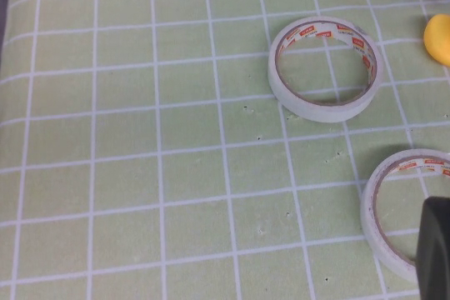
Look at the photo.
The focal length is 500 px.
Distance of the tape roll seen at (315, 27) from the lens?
18.7 in
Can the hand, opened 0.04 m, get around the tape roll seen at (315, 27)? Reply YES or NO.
NO
